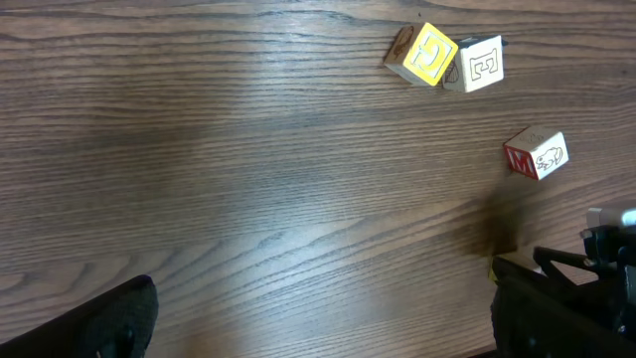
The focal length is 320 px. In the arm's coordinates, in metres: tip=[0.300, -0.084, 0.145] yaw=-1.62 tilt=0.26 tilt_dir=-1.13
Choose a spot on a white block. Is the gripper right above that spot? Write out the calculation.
White block: at (475, 68)
Going straight down, the gripper lands at: (269, 157)
Offset right in the image ≈ 0.137 m
Offset up in the image ≈ 0.064 m
Image right, in the arm's axes = (cos(yaw), sin(yaw)) = (cos(-1.62), sin(-1.62)) = (-0.049, -0.999)
Image up, in the arm's axes = (-sin(yaw), cos(yaw)) = (0.999, -0.049)
Move = offset right × image right + offset up × image up = 0.137 × (-0.049, -0.999) + 0.064 × (0.999, -0.049) = (0.057, -0.140) m
Goal = tip + move = (0.300, -0.084) + (0.057, -0.140) = (0.357, -0.224) m
Distance to move = √(0.057² + (-0.140)²) = 0.151 m
Lined up (within 0.02 m)? 0.151 ≥ 0.02, so no
